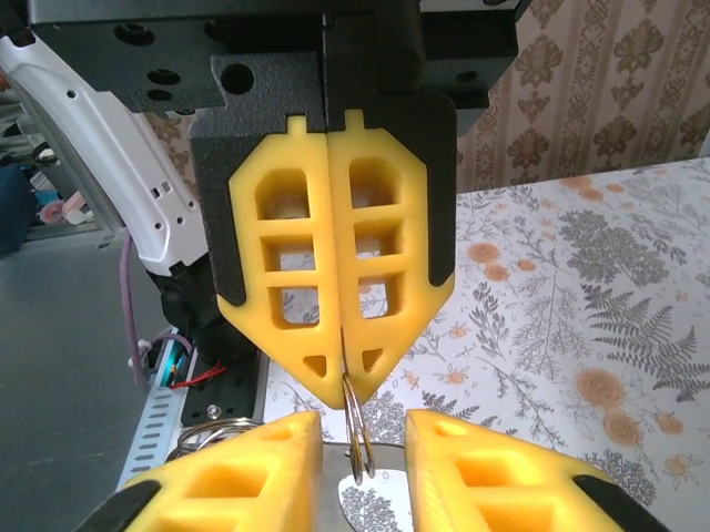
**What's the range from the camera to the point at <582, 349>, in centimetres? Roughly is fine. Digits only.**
43

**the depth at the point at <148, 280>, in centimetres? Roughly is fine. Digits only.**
62

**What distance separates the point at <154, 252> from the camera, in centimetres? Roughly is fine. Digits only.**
37

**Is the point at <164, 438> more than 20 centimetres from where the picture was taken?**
Yes.

